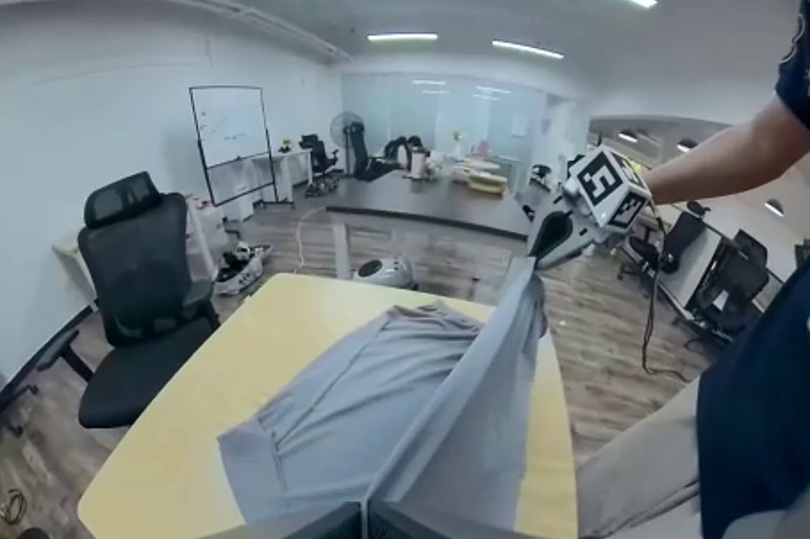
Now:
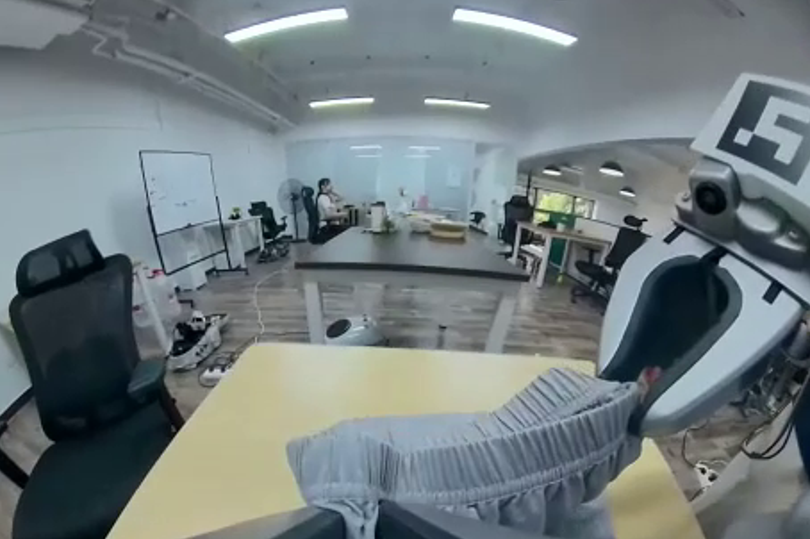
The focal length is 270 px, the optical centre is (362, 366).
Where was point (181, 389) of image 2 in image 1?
[224, 312]
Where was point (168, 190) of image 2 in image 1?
[218, 124]
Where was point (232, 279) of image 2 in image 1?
[279, 212]
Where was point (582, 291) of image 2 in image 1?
[632, 269]
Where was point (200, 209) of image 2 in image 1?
[250, 142]
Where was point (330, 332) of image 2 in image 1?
[362, 271]
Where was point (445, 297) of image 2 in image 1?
[482, 250]
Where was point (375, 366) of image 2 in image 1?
[355, 298]
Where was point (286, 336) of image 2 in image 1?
[323, 270]
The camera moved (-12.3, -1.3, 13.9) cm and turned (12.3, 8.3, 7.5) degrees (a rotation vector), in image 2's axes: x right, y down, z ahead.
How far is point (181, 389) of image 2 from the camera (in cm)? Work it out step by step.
Match in image 1: (224, 312)
Lens distortion: too large to triangulate
Depth ≈ 158.0 cm
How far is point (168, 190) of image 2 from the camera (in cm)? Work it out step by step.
Match in image 1: (218, 124)
Lens distortion: too large to triangulate
Depth ≈ 244.9 cm
